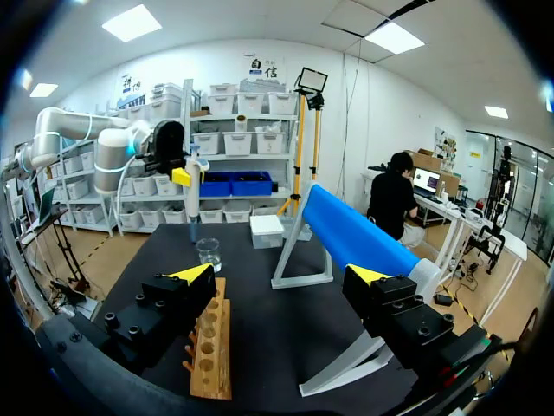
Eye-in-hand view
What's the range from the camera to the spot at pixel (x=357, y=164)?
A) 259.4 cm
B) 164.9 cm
A
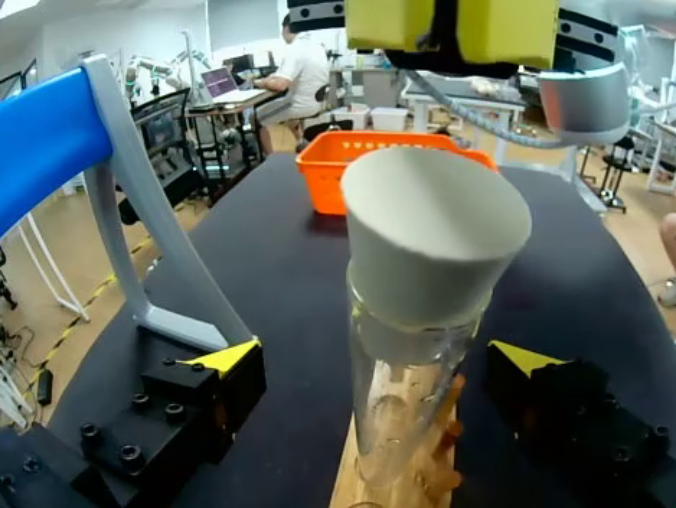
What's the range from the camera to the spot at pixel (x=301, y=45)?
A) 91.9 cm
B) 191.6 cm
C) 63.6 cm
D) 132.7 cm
B
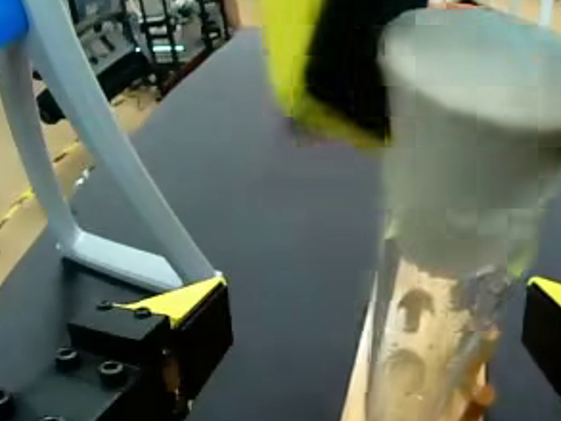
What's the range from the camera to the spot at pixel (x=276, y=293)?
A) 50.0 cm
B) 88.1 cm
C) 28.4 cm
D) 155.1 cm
C
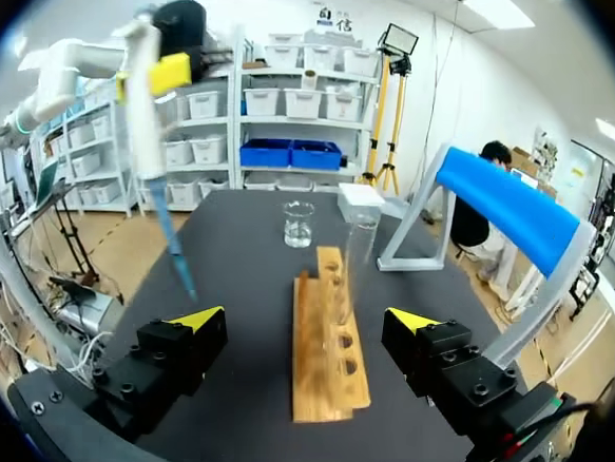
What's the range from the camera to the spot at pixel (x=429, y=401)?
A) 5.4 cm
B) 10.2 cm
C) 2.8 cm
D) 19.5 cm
D
